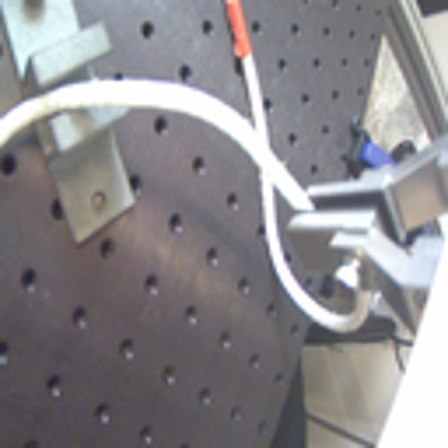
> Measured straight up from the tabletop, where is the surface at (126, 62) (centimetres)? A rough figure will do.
Its height is 0 cm.
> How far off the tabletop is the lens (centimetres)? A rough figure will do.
It's 15 cm up.
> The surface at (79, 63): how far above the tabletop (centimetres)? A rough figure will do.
It's 3 cm up.
